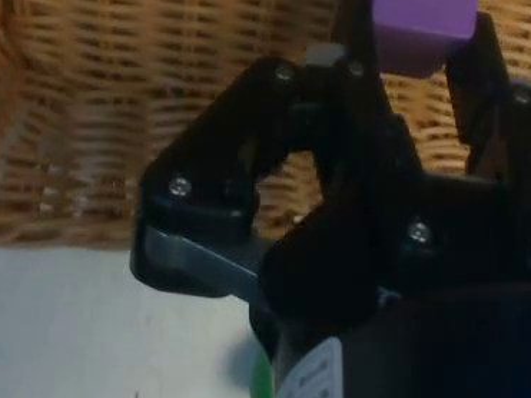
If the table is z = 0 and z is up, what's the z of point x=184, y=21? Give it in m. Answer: 0.019
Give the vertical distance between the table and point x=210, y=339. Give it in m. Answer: 0.000
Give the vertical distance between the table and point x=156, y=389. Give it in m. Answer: 0.000
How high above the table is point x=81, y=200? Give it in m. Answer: 0.054
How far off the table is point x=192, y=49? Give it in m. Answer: 0.018
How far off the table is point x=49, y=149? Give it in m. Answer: 0.036
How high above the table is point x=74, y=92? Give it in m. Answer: 0.018
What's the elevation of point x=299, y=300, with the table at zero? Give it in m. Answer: 0.179
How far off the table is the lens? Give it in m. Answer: 0.284
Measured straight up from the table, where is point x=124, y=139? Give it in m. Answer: 0.031
